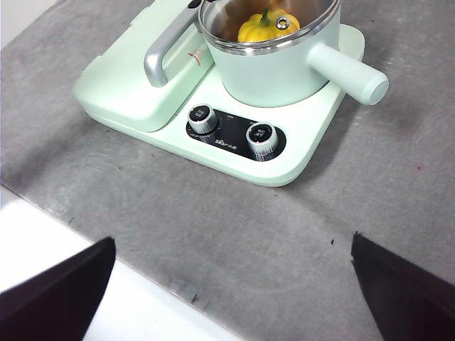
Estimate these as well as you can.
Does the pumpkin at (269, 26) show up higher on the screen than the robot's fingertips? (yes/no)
Yes
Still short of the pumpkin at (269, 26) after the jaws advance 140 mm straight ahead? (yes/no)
Yes
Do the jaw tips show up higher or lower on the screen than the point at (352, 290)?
Higher
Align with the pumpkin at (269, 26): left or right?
right
